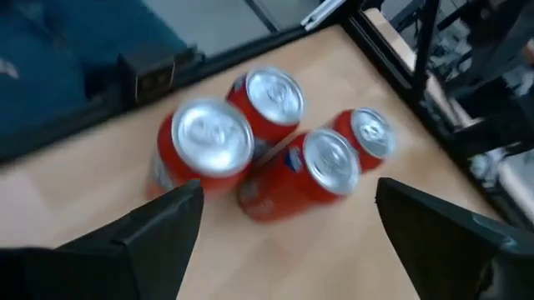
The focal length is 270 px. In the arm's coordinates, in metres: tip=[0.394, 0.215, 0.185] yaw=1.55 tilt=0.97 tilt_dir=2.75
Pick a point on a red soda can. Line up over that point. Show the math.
Red soda can: pixel (204, 148)
Spot straight below the gripper: (184, 258)
Gap right in the picture ~ -0.024 m, ignoring height (the point only appears right of the landing spot because of the viewpoint)
Gap up in the picture ~ 0.044 m
Picture right, in the arm's axes = (cos(yaw), sin(yaw)) = (cos(1.55), sin(1.55)) = (0.021, 1.000)
Picture up, in the arm's axes = (-sin(yaw), cos(yaw)) = (-1.000, 0.021)
Move = gap right * picture right + gap up * picture up = -0.024 * (0.021, 1.000) + 0.044 * (-1.000, 0.021) = (-0.045, -0.023) m
New position = tip + move = (0.394, 0.215) + (-0.045, -0.023) = (0.349, 0.192) m
Length of the move = sqrt((-0.045)**2 + (-0.023)**2) = 0.051 m
Lined up already (within 0.02 m)? 0.051 >= 0.02, so no
